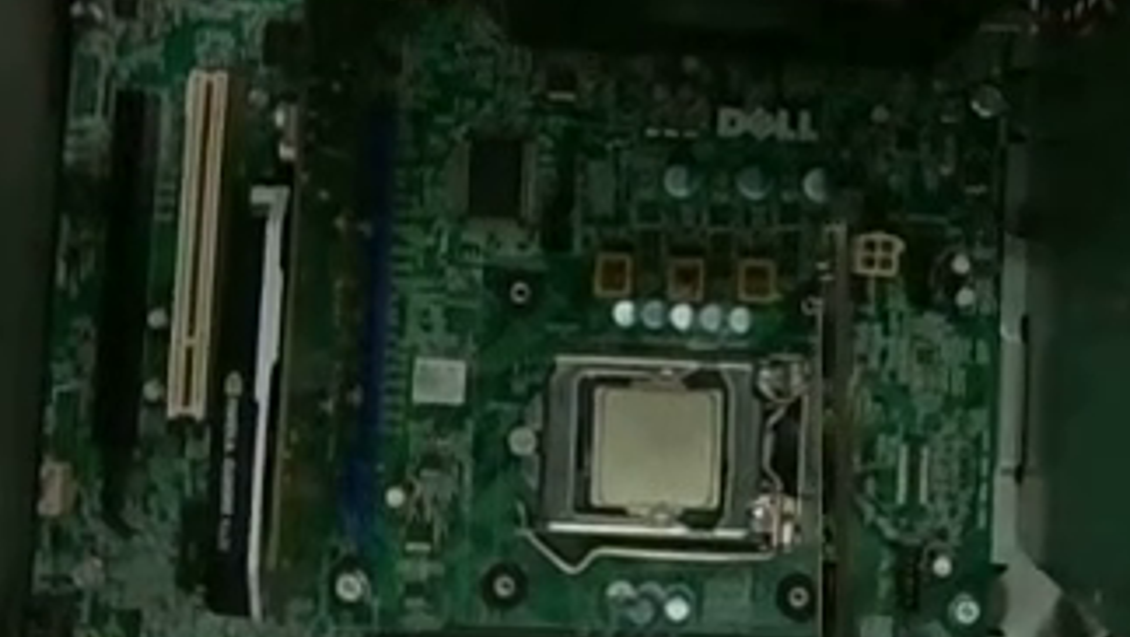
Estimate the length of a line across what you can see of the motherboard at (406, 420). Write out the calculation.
Physical size ≈ 24.4 cm
Endpoints: (46, 390), (991, 471)
Size in pixels = √((991 - 46)² + (471 - 390)²) = 948 px
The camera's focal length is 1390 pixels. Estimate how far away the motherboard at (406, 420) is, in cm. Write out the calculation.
Distance = focal length · physical size / size in pixels = 1390 · 24.4 / 948 = 35.8 cm
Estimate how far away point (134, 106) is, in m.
0.35
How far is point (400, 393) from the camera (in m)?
0.36
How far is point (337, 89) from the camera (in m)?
0.31
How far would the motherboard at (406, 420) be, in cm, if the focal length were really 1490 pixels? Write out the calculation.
Distance = focal length · physical size / size in pixels = 1490 · 24.4 / 948 = 38.4 cm
